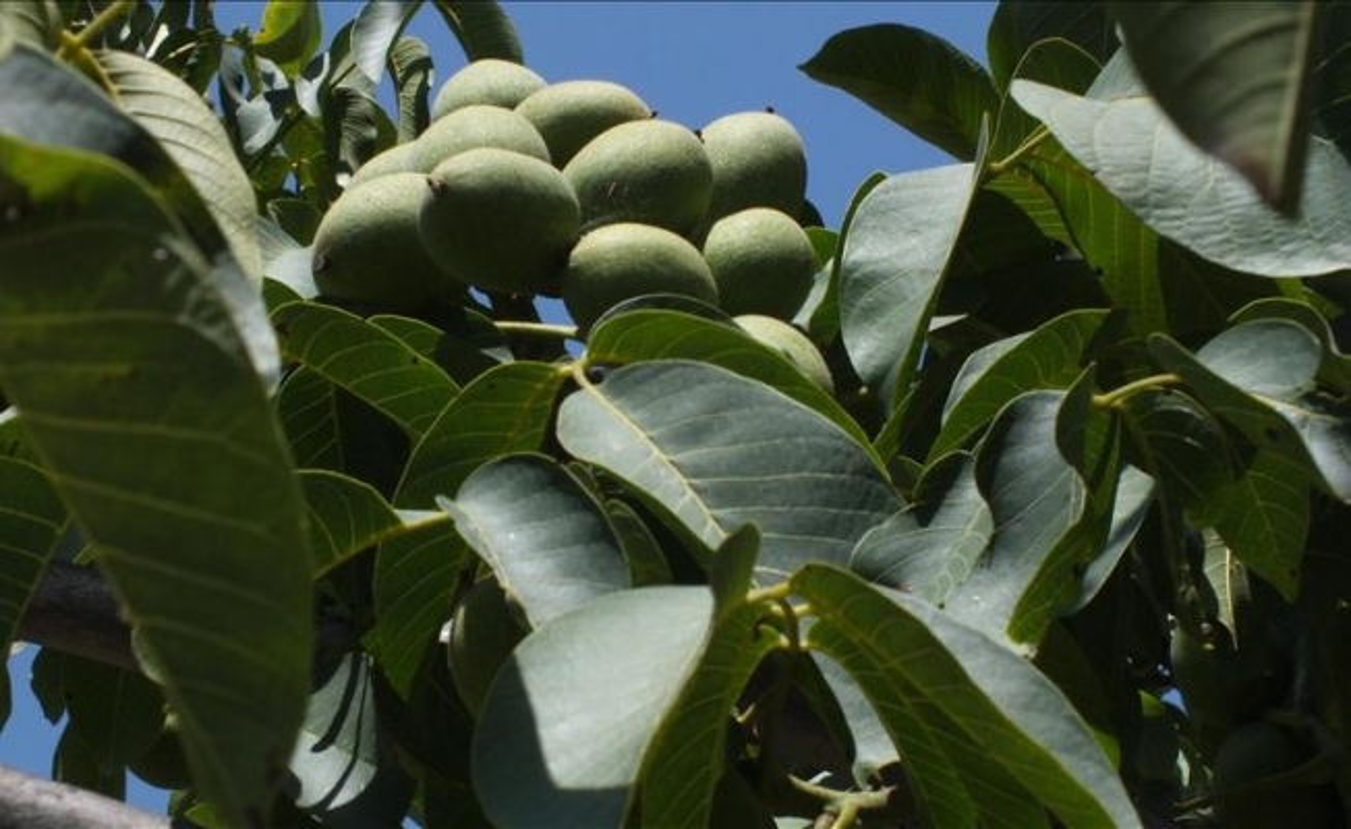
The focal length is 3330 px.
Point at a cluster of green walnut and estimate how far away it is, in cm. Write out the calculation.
Position in the image: (579, 206)
Edges: (347, 193), (798, 222)
Apparent size = √((798 - 347)² + (222 - 193)²) = 452 px
True size ≈ 14.7 cm
Depth = focal length × true size / apparent size = 3330 × 14.7 / 452 = 108.3 cm
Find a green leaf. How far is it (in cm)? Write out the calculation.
Position in the image: (728, 461)
Edges: (566, 398), (881, 519)
Apparent size = √((881 - 566)² + (519 - 398)²) = 337 px
True size ≈ 9.1 cm
Depth = focal length × true size / apparent size = 3330 × 9.1 / 337 = 89.9 cm
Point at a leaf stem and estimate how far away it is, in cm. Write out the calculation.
Position in the image: (1134, 390)
Edges: (1093, 403), (1180, 378)
Apparent size = √((1180 - 1093)² + (403 - 378)²) = 91 px
True size ≈ 2.6 cm
Depth = focal length × true size / apparent size = 3330 × 2.6 / 91 = 95.1 cm
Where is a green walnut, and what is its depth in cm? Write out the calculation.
Position in the image: (500, 220)
Edges: (427, 187), (566, 253)
Apparent size = √((566 - 427)² + (253 - 187)²) = 154 px
True size ≈ 4.8 cm
Depth = focal length × true size / apparent size = 3330 × 4.8 / 154 = 103.8 cm
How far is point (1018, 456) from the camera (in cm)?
92.8
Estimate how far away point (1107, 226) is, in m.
1.061
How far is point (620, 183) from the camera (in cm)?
107.8
